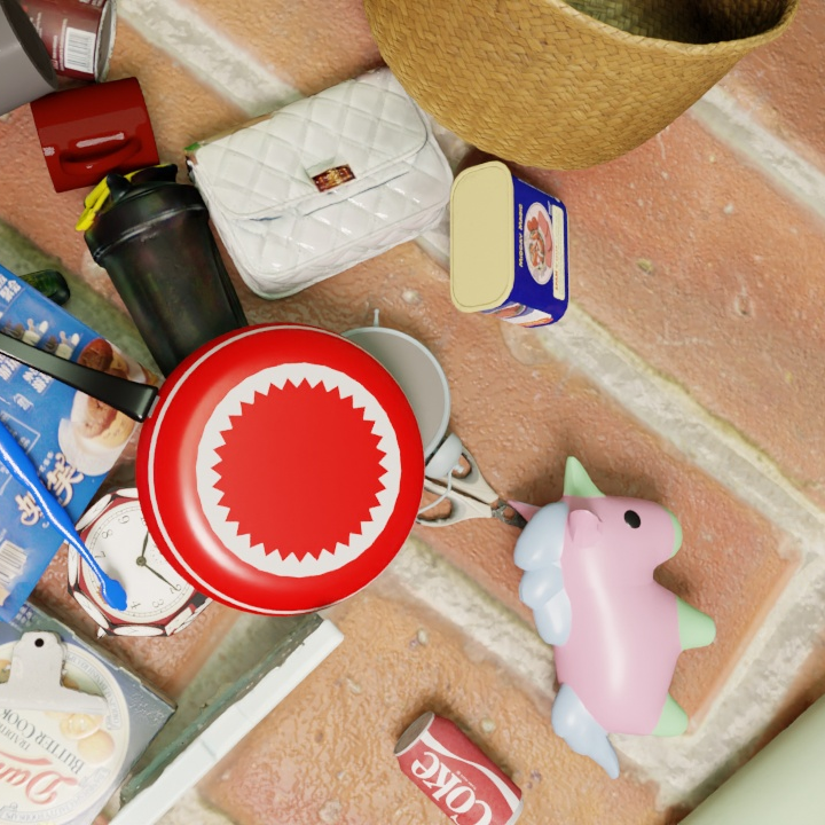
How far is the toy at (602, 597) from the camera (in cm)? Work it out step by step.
Endpoints: (572, 455), (643, 735)
True span: about 22.1 cm
Apparent span = sqrt((643 - 572)^2 + (735 - 455)^2) = 289 px
Focal length: about 1050 px
Depth = focal length * true span / apparent span = 1050 * 22.1 / 289 = 80.3 cm
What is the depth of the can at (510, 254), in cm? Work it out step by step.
Endpoints: (504, 164), (505, 321)
True span: about 12.6 cm
Apparent span = sqrt((505 - 504)^2 + (321 - 164)^2) = 157 px
Depth = focal length * true span / apparent span = 1050 * 12.6 / 157 = 84.3 cm
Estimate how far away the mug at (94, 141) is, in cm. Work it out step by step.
Endpoints: (41, 148), (150, 117)
True span: about 8.6 cm
Apparent span = sqrt((150 - 41)^2 + (148 - 117)^2) = 113 px
Depth = focal length * true span / apparent span = 1050 * 8.6 / 113 = 79.9 cm
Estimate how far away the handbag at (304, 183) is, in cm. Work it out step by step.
Endpoints: (217, 232), (433, 134)
True span: about 19.0 cm
Apparent span = sqrt((433 - 217)^2 + (232 - 134)^2) = 237 px
Depth = focal length * true span / apparent span = 1050 * 19.0 / 237 = 84.2 cm
